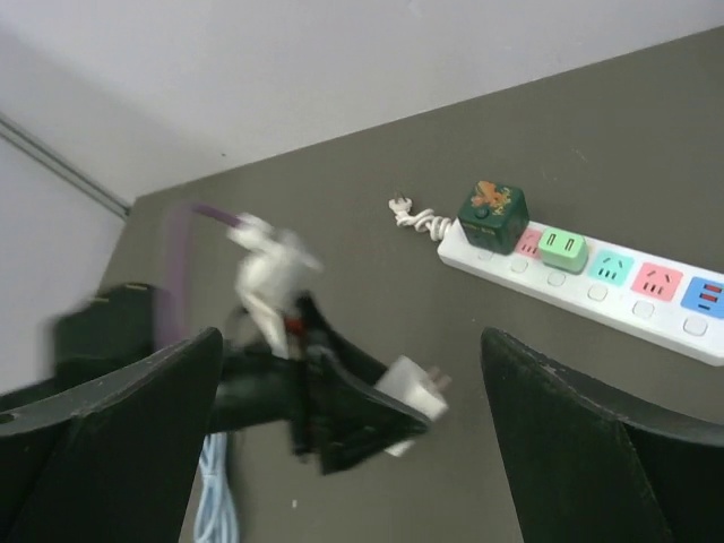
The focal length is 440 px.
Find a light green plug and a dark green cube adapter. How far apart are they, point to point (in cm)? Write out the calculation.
Light green plug: pixel (562, 244), depth ~ 43.1 cm
Dark green cube adapter: pixel (492, 216), depth ~ 46.5 cm
Gap across the image ~ 6.7 cm
Depth gap = 46.5 - 43.1 = 3.4 cm
Straight-line distance = sqrt(gap across the image**2 + depth gap**2) = sqrt(6.7**2 + 3.4**2) = 7.5 cm
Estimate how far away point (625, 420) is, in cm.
7.4
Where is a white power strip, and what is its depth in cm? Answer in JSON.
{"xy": [588, 284], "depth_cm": 44.7}
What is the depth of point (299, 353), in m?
0.290
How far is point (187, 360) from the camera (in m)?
0.116
